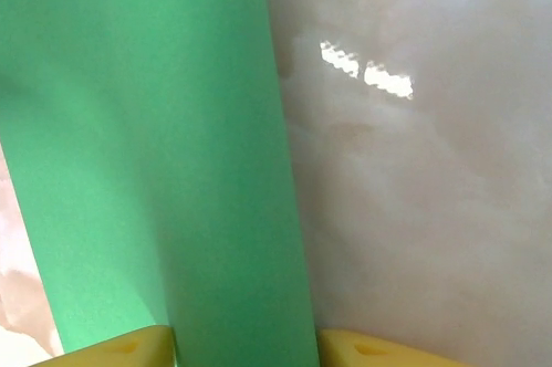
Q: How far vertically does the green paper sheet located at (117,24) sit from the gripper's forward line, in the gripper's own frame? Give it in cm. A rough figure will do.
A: 6 centimetres up
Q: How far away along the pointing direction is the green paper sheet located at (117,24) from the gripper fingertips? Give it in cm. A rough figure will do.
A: Around 1 centimetre
